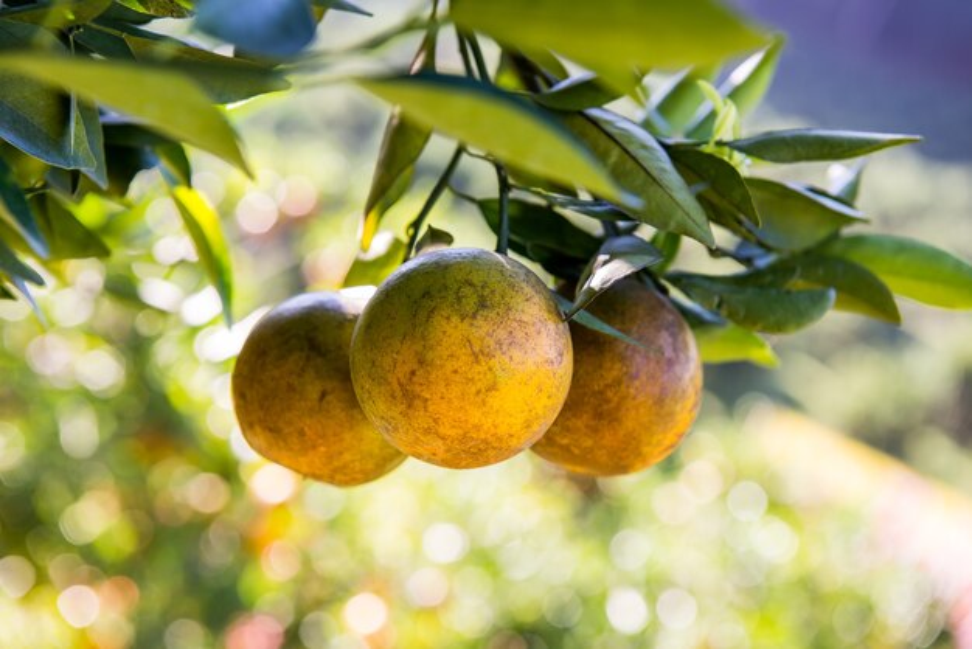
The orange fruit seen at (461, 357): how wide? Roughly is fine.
Approximately 3 inches

